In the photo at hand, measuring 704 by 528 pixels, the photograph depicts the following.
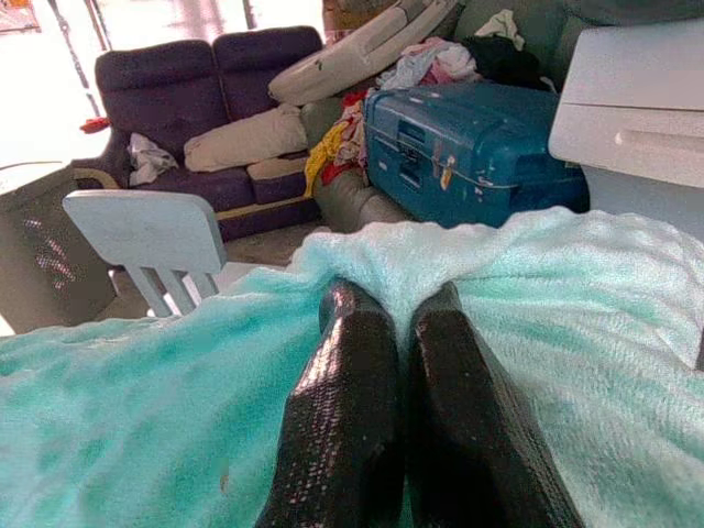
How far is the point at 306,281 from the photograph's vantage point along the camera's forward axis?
10.9 centimetres

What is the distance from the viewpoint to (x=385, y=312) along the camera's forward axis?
0.080 m

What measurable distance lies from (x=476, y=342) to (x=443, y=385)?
0.011m

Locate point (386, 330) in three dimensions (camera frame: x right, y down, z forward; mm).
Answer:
(5, 12, 72)

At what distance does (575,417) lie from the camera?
3.41 inches

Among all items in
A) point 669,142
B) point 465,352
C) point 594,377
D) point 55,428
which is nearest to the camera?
point 465,352

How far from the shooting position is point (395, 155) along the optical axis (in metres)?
1.052

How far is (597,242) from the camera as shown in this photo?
0.131 m

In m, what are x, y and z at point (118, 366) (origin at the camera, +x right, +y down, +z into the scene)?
(-0.064, 0.030, 0.121)

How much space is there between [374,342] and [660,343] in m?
0.085

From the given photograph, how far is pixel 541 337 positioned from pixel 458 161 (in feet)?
2.405

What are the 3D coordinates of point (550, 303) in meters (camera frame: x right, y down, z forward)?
(0.052, 0.012, 0.117)

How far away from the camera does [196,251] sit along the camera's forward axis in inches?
35.52

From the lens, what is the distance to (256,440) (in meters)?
0.094

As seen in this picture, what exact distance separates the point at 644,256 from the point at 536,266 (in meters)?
0.035

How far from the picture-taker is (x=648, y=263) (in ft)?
0.416

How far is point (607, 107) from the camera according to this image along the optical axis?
2.094 feet

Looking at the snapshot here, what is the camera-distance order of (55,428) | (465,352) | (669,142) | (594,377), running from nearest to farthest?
(465,352)
(594,377)
(55,428)
(669,142)

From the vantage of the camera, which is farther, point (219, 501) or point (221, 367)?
point (221, 367)

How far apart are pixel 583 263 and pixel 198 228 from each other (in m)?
0.824

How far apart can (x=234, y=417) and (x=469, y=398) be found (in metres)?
0.058

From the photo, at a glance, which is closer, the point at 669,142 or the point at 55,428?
the point at 55,428

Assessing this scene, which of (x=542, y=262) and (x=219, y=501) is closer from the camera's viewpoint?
(x=219, y=501)
